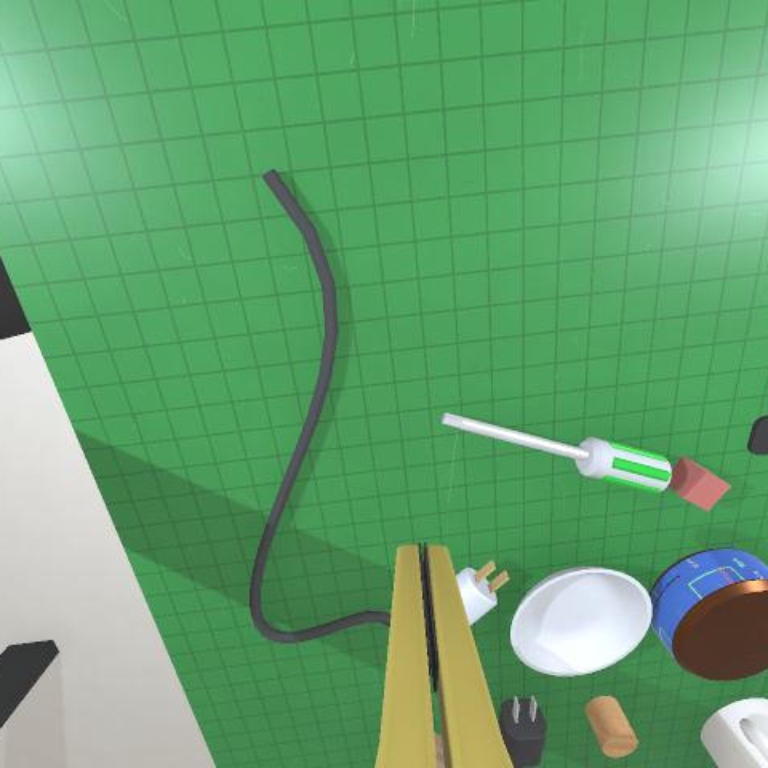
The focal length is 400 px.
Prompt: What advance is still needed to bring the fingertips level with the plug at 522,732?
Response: 9.3 centimeters

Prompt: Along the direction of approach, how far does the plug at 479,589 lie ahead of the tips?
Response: 9.4 centimeters

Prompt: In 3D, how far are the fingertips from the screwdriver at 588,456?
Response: 14.2 centimeters

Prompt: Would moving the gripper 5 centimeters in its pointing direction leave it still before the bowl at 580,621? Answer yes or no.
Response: Yes

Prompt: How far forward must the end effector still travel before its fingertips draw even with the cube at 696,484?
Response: 9.8 centimeters

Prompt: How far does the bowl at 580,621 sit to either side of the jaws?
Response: Right: 12.1 centimeters

